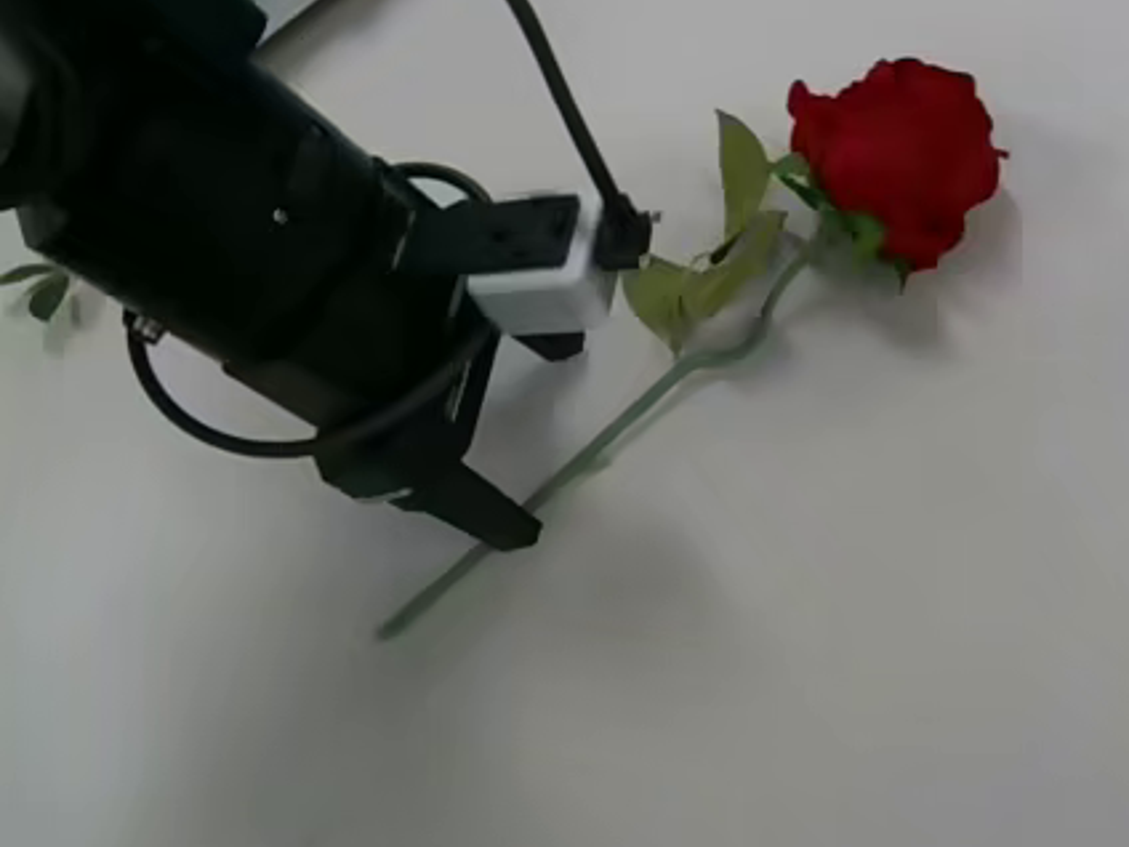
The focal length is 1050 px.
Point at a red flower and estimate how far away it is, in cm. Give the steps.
Location: (901, 158)
Endpoints: (829, 227), (944, 70)
Apparent span = √((944 − 829)² + (227 − 70)²) = 195 px
Physical span ≈ 6.9 cm
Distance from the camera = focal length × physical span / apparent span = 1050 × 6.9 / 195 = 37.2 cm
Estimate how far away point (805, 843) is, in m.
0.33
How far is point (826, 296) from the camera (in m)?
0.43
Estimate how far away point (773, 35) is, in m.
0.51
